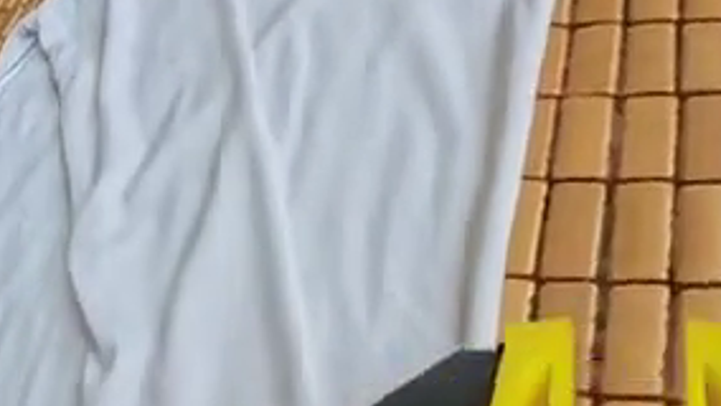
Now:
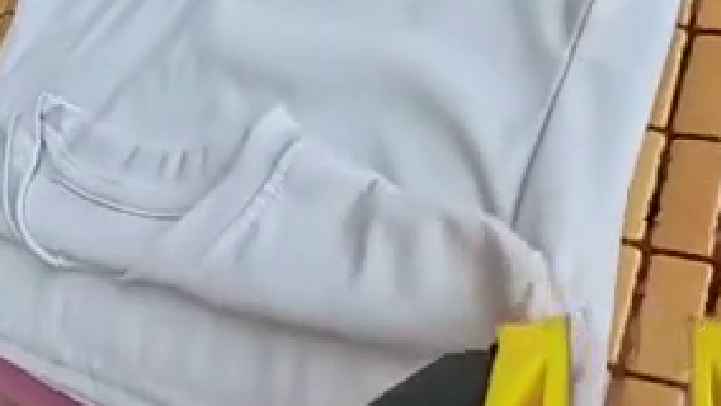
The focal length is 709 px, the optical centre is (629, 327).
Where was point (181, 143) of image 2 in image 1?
[87, 326]
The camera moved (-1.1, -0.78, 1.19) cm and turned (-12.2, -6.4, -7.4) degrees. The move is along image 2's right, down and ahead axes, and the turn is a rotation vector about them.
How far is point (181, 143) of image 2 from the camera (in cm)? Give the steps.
Match in image 1: (87, 326)
Lens distortion: too large to triangulate
Depth ≈ 28.9 cm
